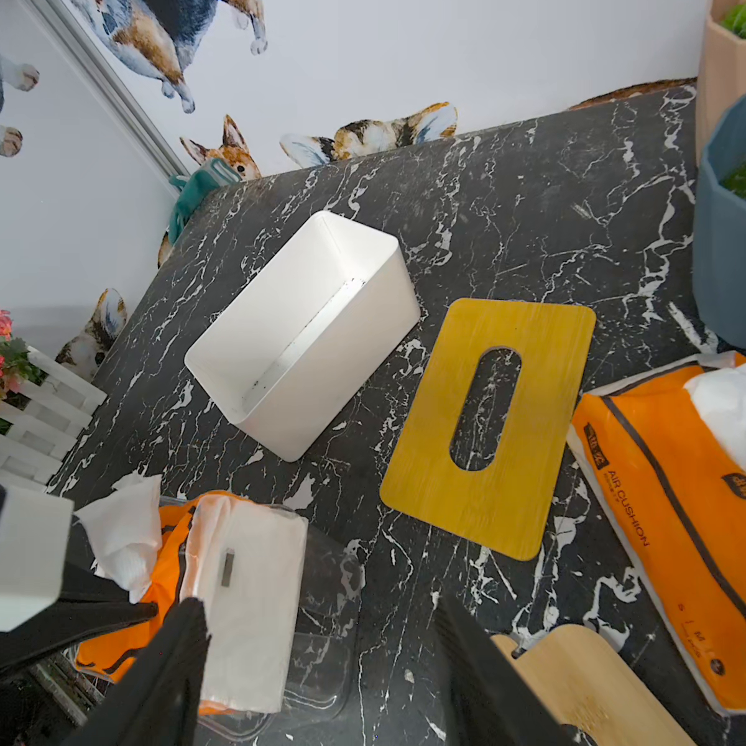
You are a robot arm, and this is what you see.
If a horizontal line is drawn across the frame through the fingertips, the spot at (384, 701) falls below it.
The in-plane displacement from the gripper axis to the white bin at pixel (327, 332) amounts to 0.3 cm to the right and 4.2 cm down.
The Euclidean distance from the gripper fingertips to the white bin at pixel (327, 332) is 28.3 cm.
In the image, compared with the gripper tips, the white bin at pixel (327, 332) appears higher.
